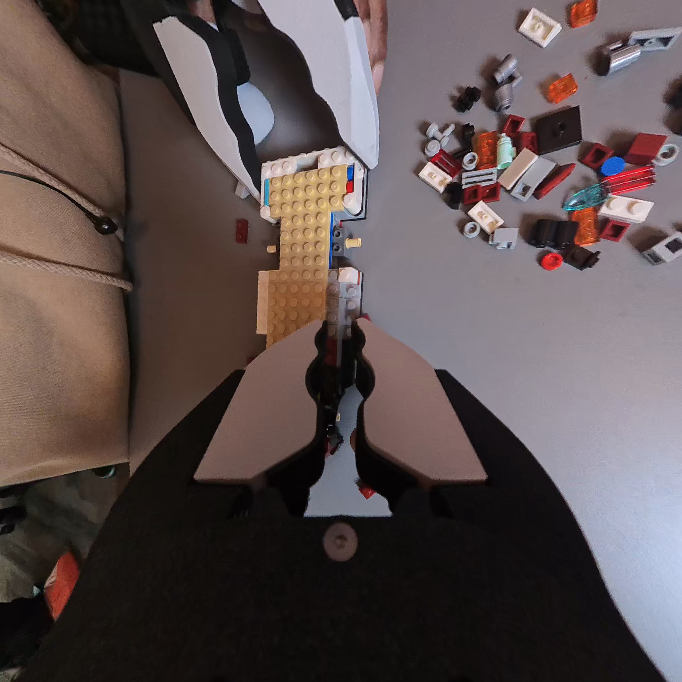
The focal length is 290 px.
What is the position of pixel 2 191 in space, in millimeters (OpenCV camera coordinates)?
(-209, -93, 177)

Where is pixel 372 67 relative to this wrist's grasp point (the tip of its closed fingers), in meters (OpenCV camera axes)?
(0.016, -0.131, 0.001)

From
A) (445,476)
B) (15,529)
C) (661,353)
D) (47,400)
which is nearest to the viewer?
(445,476)

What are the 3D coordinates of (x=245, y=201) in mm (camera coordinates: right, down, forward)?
(-70, -102, 209)

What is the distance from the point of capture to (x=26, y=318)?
189mm

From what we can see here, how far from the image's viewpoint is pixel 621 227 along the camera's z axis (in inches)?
4.96

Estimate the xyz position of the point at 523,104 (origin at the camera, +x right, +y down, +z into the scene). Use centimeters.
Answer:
(8.9, -11.6, 14.0)

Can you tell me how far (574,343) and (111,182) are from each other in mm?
343

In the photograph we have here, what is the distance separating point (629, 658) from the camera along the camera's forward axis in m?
0.04

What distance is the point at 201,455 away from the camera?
6.8 cm

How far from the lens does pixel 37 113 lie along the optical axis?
7.69 inches

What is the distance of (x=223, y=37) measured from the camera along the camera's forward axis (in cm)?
14.2

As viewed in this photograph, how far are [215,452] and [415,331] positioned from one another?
0.409 ft

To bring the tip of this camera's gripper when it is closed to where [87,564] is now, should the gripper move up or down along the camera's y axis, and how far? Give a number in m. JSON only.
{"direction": "down", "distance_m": 0.047}

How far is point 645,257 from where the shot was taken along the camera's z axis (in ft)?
0.41

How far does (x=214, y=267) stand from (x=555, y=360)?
0.23 m

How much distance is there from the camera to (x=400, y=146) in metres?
0.16

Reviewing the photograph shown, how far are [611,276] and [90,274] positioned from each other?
315 millimetres

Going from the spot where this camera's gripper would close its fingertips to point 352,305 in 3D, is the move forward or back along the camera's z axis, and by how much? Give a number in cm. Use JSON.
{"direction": "forward", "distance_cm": 2.6}

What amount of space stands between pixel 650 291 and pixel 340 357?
0.14 m

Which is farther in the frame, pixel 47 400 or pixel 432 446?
pixel 47 400

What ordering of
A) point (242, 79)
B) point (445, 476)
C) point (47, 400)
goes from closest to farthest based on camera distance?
point (445, 476) → point (242, 79) → point (47, 400)

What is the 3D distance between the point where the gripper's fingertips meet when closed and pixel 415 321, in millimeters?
48

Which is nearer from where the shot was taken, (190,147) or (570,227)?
(570,227)

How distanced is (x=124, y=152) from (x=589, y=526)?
0.42 meters

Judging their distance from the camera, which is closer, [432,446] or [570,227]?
[432,446]

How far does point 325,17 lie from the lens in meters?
0.11
